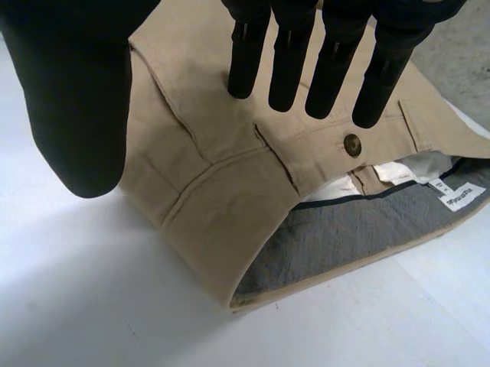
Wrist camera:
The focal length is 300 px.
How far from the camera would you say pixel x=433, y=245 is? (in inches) 10.7 inches from the camera.
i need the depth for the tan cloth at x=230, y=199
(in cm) I'd say 18.0 centimetres.
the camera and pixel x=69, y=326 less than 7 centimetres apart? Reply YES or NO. NO.
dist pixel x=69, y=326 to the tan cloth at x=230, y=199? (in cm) About 11.2 centimetres apart.
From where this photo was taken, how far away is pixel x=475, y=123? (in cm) 57.6 centimetres, roughly.
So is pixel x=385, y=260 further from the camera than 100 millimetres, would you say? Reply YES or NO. YES.
